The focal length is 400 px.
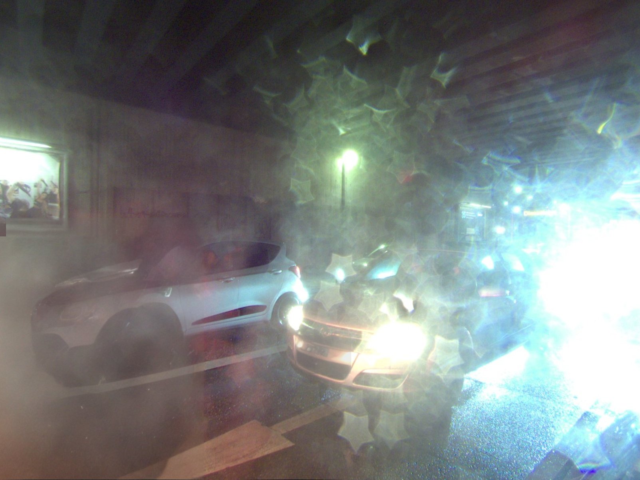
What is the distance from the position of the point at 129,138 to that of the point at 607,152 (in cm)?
2005

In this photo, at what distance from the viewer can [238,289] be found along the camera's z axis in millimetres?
5713

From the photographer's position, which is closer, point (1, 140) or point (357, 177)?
point (1, 140)

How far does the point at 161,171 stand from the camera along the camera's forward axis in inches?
438

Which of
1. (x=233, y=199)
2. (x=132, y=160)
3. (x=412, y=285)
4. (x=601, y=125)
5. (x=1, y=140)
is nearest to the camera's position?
(x=412, y=285)

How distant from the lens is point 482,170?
24.2 meters

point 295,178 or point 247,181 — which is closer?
point 247,181

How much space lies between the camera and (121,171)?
33.9ft

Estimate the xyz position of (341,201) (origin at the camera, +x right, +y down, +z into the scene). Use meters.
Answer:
(0.85, -1.57, 16.62)

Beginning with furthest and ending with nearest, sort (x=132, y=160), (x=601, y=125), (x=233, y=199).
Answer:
(x=601, y=125), (x=233, y=199), (x=132, y=160)

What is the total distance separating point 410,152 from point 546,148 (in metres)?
5.72

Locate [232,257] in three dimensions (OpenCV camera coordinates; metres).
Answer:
(-1.30, 0.24, 5.80)

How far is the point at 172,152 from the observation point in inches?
446

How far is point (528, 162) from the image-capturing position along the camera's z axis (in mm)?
21690

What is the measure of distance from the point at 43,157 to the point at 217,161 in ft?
15.6

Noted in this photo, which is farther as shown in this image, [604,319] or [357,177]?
[357,177]

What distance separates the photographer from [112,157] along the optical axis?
10141 mm

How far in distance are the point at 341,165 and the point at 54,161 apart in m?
10.5

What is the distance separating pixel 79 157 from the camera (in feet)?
31.4

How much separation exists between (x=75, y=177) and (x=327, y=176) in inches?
360

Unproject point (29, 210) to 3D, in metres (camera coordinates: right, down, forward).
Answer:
(-6.70, -0.66, 8.74)

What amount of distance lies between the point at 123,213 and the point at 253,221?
4328 millimetres

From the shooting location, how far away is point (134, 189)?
34.7 feet
